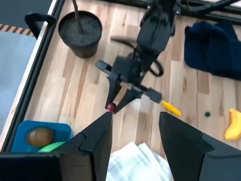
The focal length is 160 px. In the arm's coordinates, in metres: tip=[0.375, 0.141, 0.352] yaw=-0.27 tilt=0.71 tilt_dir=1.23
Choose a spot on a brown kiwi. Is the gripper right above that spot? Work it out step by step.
Brown kiwi: pixel (40, 135)
Spot straight below the gripper: (120, 144)
Error right in the picture ≈ -0.200 m
Error up in the picture ≈ 0.017 m
Picture right, in the arm's axes = (cos(yaw), sin(yaw)) = (cos(-0.27), sin(-0.27)) = (0.964, -0.267)
Picture up, in the arm's axes = (-sin(yaw), cos(yaw)) = (0.267, 0.964)
Move = error right × picture right + error up × picture up = -0.200 × (0.964, -0.267) + 0.017 × (0.267, 0.964) = (-0.188, 0.070) m
Goal = tip + move = (0.375, 0.141) + (-0.188, 0.070) = (0.187, 0.211) m
Length of the move = √((-0.188)² + 0.070²) = 0.201 m
Lined up (within 0.02 m)? 0.201 ≥ 0.02, so no
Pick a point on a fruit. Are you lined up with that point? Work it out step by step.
Fruit: pixel (110, 106)
Spot straight below the gripper: (120, 144)
Error right in the picture ≈ -0.028 m
Error up in the picture ≈ 0.085 m
Picture right, in the arm's axes = (cos(yaw), sin(yaw)) = (cos(-0.27), sin(-0.27)) = (0.964, -0.267)
Picture up, in the arm's axes = (-sin(yaw), cos(yaw)) = (0.267, 0.964)
Move = error right × picture right + error up × picture up = -0.028 × (0.964, -0.267) + 0.085 × (0.267, 0.964) = (-0.004, 0.089) m
Goal = tip + move = (0.375, 0.141) + (-0.004, 0.089) = (0.371, 0.230) m
Length of the move = √((-0.004)² + 0.089²) = 0.089 m
Lined up (within 0.02 m)? 0.089 ≥ 0.02, so no
